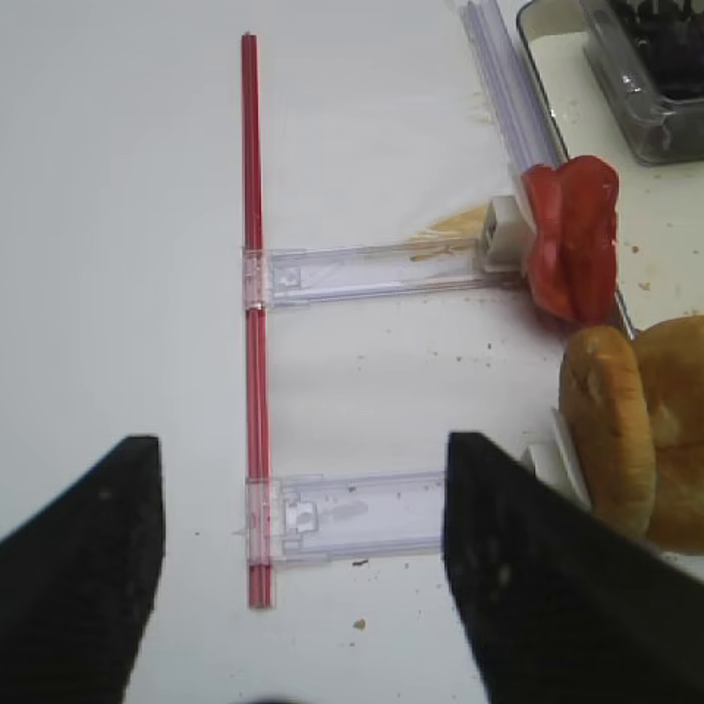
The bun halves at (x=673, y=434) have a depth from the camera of 28 centimeters.
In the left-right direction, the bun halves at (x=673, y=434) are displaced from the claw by 14 centimeters to the right.
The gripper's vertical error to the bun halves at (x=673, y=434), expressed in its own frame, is 7 centimeters down.
